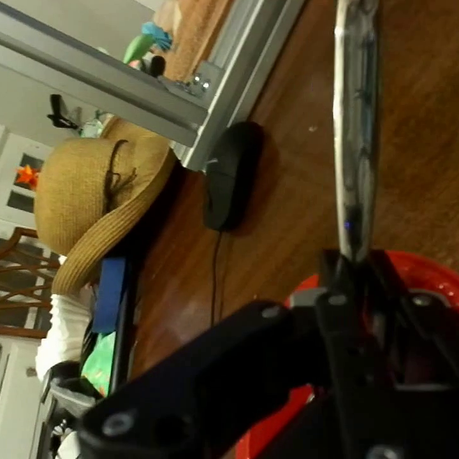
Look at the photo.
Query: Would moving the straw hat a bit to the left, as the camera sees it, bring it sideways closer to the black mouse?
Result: No
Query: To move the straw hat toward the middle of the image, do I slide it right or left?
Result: Right
